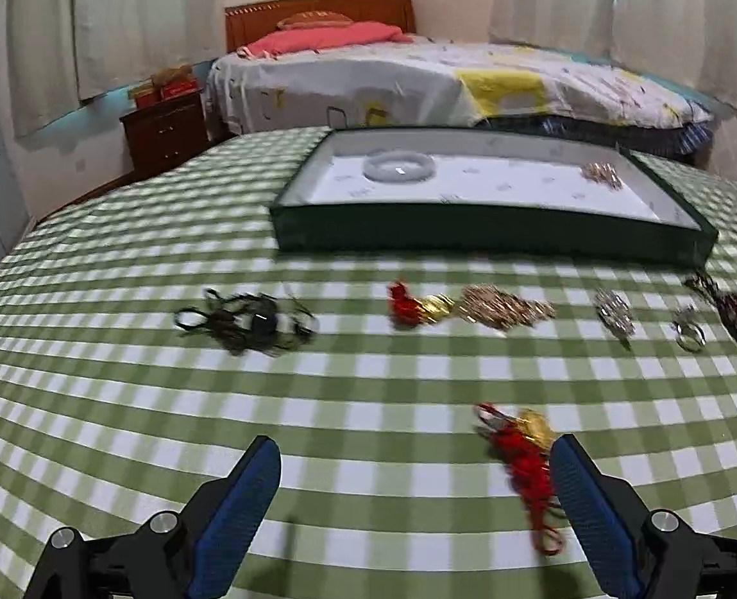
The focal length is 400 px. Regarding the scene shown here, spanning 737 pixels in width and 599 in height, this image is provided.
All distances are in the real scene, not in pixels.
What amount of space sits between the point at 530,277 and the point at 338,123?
82.1 cm

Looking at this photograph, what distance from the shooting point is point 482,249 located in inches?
9.84

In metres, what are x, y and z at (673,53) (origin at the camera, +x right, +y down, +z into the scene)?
(1.209, -1.093, 1.043)

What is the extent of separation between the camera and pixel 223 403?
6.72 inches

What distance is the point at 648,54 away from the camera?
1.158 metres

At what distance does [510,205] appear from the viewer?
0.740 ft

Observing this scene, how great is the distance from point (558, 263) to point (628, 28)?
6.080 ft

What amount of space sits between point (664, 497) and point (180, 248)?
347 millimetres

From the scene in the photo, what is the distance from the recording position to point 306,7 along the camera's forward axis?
6.689ft

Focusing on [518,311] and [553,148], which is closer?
[518,311]

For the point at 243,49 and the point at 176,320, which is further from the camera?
the point at 243,49

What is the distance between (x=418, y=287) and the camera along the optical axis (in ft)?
0.741

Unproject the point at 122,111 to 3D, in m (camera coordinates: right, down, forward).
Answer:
(-1.465, -1.121, 1.797)

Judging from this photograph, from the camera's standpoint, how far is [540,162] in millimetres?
388

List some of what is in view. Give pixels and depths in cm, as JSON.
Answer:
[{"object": "red-corded gold charm", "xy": [523, 460], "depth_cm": 12.7}]

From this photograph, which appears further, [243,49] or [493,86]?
[243,49]

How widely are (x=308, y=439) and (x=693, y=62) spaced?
186.6 cm

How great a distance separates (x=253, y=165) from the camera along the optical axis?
1.426 feet
